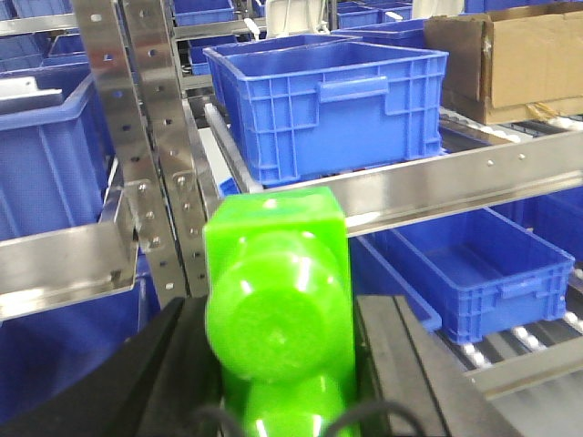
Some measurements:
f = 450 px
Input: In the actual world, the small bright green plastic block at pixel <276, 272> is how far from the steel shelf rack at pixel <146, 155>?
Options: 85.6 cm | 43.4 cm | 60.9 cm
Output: 60.9 cm
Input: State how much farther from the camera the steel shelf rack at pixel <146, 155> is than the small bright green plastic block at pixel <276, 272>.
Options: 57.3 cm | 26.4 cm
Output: 57.3 cm
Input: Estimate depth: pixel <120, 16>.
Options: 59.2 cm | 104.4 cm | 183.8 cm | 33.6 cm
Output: 59.2 cm
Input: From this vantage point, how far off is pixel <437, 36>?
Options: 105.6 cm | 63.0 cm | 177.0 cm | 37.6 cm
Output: 105.6 cm
